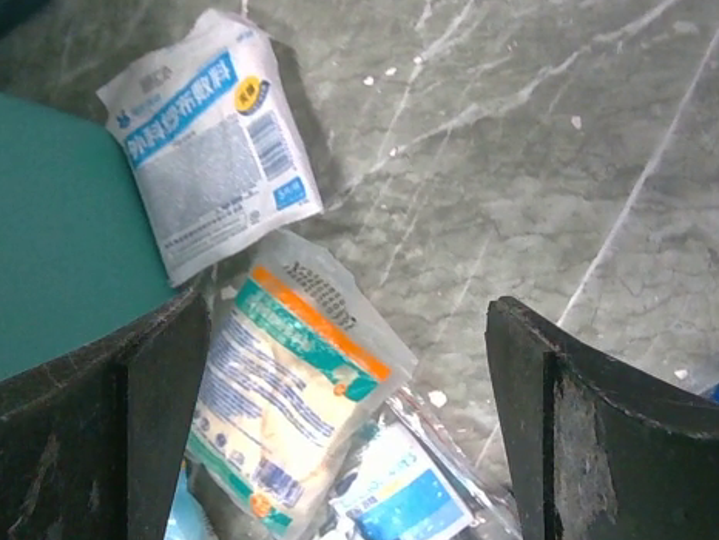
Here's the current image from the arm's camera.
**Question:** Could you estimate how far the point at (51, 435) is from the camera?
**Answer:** Maybe 0.080 metres.

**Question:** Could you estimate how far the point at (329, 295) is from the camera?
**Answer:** Maybe 0.265 metres.

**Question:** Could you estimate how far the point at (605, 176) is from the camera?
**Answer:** Maybe 0.243 metres.

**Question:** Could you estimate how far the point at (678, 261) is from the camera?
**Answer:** Maybe 0.235 metres.

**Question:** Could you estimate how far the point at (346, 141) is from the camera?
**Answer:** Maybe 0.278 metres.

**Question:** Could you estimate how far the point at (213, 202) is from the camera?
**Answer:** Maybe 0.280 metres.

